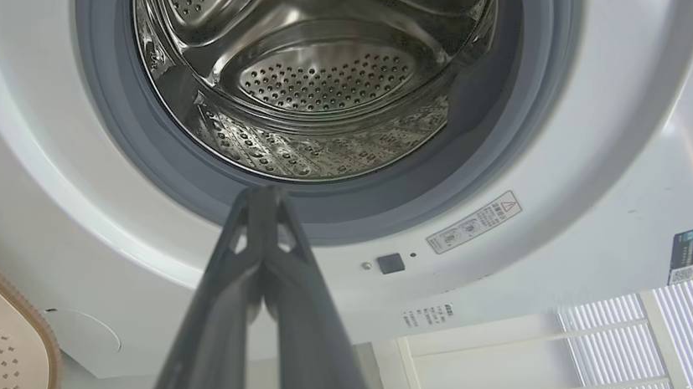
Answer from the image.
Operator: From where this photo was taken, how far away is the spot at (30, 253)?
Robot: 377 millimeters.
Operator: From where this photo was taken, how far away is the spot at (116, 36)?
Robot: 282 millimeters.
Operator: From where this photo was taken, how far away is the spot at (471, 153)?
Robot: 344 millimeters.
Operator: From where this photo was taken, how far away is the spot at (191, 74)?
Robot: 654 millimeters.
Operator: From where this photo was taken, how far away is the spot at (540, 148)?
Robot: 341 millimeters.
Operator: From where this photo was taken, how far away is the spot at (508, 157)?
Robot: 344 millimeters.
